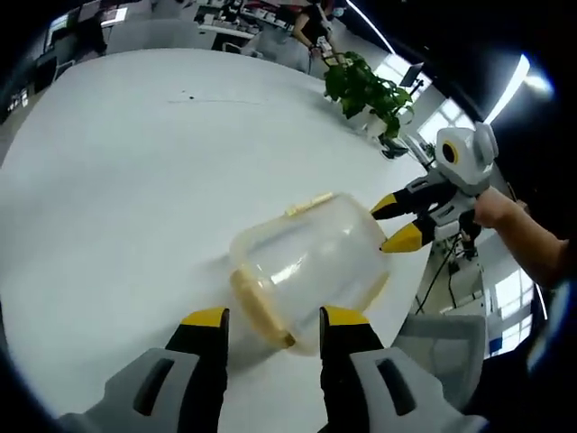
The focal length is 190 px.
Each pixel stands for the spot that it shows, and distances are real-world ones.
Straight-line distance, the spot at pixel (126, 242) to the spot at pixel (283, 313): 164 millimetres.
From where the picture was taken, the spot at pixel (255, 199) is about 250 millimetres away.
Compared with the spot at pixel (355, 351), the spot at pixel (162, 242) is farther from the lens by 103 millimetres.
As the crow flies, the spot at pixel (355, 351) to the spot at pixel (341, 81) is 721 millimetres.
